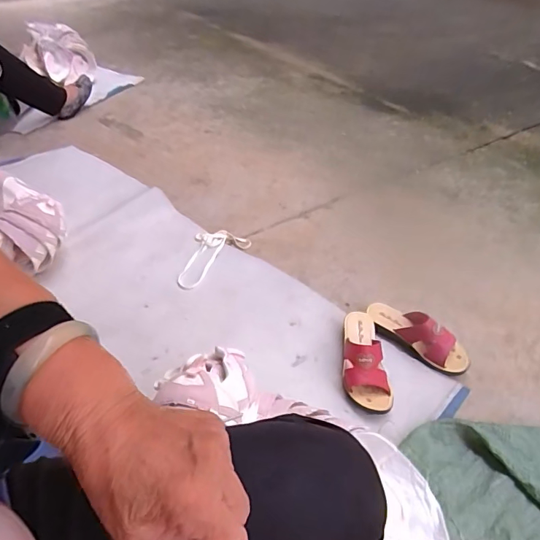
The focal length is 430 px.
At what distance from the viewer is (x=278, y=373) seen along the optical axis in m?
0.907

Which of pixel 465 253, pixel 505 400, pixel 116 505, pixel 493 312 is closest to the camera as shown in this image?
pixel 116 505

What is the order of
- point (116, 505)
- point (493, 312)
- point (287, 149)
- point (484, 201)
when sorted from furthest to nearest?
point (287, 149)
point (484, 201)
point (493, 312)
point (116, 505)

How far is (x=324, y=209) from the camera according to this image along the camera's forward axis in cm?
134.9

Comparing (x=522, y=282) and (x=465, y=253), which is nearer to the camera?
(x=522, y=282)

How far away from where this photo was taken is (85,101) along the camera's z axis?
1802 mm

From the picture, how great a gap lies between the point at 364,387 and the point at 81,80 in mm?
1665

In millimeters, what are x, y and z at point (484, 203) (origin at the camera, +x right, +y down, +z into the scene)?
(684, -211, 1382)

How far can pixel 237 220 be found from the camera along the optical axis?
129.0 cm

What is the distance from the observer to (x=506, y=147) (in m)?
1.664

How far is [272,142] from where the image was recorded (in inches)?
63.49

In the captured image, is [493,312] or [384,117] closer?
[493,312]

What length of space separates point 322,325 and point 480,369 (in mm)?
335

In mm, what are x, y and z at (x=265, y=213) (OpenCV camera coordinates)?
(-14, -171, 1305)

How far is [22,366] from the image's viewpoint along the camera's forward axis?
0.790ft

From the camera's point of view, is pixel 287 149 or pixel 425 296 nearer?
pixel 425 296

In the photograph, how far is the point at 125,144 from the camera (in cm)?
162.6

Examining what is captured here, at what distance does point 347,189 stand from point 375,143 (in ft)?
1.249

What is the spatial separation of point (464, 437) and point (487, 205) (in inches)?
33.99

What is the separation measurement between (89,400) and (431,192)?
1441 millimetres

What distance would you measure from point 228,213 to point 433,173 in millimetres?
754

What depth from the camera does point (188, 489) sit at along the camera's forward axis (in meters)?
0.216

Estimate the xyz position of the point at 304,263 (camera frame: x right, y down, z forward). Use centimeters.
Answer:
(9.2, -1.8, 115.4)
